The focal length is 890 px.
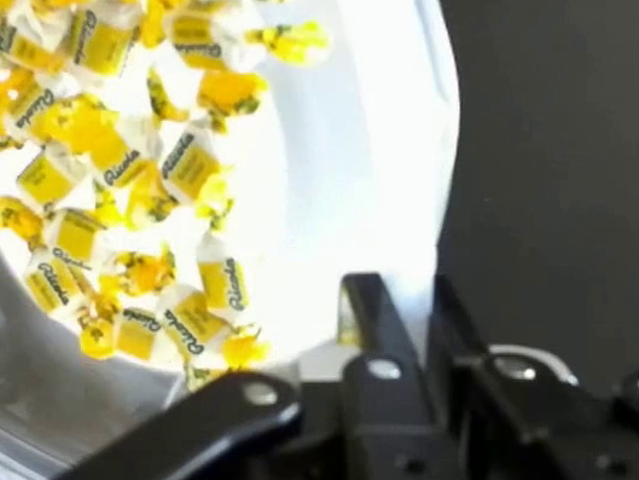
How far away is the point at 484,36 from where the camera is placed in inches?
14.84

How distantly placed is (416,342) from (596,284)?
284 millimetres

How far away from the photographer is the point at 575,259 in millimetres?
415

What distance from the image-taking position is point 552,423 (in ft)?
0.370

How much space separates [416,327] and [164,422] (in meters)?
0.061

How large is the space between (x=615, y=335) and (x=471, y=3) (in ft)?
0.563

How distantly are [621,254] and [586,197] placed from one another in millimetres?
34

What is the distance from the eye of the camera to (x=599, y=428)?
10.9cm

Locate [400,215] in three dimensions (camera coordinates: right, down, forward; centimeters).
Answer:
(1.5, -0.4, 16.6)

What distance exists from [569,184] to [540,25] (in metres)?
0.071

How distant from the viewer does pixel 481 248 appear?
0.401 m

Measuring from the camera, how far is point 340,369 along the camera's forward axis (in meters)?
0.140

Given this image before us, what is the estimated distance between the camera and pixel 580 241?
41.3 centimetres

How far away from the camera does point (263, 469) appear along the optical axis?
0.118 meters

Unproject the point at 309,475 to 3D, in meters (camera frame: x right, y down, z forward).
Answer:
(-0.001, 0.033, 0.123)

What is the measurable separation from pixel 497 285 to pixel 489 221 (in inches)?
1.19

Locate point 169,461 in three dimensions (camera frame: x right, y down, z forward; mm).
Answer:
(-18, 26, 104)

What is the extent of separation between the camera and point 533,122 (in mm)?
392
